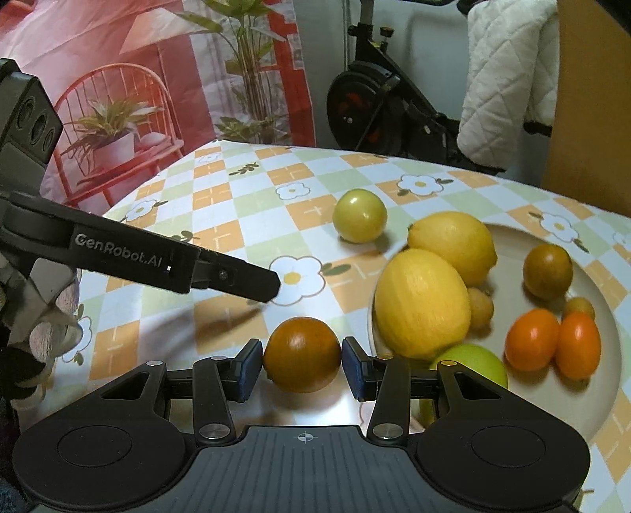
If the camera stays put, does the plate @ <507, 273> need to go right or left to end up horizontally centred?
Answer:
Left
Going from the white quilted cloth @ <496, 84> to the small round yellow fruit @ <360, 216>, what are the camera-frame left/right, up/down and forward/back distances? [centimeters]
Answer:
Left 37.9 centimetres, down 37.3 centimetres, back 20.8 centimetres
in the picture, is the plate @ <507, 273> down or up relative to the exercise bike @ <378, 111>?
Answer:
Down
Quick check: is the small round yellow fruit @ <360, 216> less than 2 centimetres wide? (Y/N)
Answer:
N
